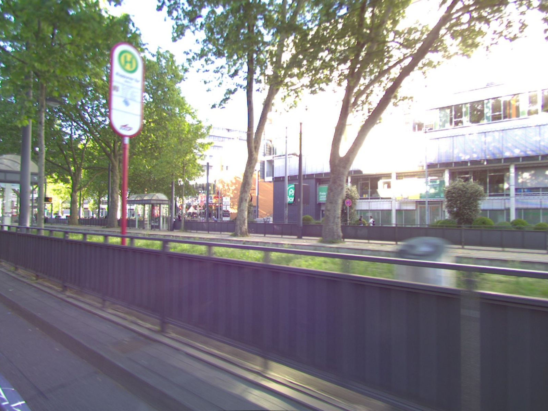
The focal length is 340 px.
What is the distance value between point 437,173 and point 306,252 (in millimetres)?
29746

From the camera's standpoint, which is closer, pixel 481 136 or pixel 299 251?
pixel 299 251

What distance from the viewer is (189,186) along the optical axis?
200 feet

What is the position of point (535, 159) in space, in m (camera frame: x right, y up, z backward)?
(23.33, 3.95, -31.44)

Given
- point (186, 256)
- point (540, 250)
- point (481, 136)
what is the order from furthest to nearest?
point (481, 136) → point (540, 250) → point (186, 256)

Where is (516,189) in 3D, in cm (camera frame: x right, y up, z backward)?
(2257, 144, -3280)

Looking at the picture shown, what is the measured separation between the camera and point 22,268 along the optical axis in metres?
7.28

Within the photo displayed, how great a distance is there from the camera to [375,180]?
4804 centimetres

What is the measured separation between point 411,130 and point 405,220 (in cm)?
997

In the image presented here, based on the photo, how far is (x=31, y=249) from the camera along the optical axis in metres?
6.48

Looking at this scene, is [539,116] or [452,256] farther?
[539,116]

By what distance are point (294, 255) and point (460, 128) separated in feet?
99.0

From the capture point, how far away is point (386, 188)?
1674 inches

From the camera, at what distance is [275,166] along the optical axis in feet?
163

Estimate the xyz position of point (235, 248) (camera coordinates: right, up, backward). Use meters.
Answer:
(-1.75, -1.87, -15.38)

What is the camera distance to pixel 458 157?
115 feet

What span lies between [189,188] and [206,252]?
49.7 m

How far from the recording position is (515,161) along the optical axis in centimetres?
3238

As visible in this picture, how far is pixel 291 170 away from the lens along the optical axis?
47.8 metres

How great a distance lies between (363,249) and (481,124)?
28.8 metres

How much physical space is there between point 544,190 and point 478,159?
20.1ft

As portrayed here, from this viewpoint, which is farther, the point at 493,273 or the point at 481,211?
the point at 481,211

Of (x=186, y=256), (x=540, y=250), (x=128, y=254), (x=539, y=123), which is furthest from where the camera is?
(x=539, y=123)
